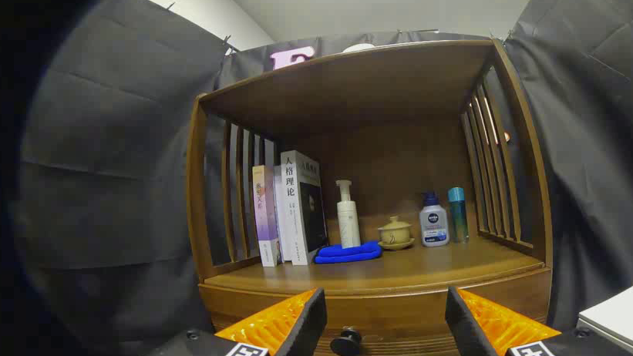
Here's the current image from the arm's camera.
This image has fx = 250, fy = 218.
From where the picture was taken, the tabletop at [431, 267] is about 34.1 cm away.
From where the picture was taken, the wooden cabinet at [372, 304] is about 25.9 cm away.
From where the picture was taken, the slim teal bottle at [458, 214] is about 47.9 cm away.
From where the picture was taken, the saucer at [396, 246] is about 51.0 cm away.
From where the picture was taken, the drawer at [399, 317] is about 24.5 cm away.
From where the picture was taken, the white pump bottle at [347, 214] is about 55.2 cm away.
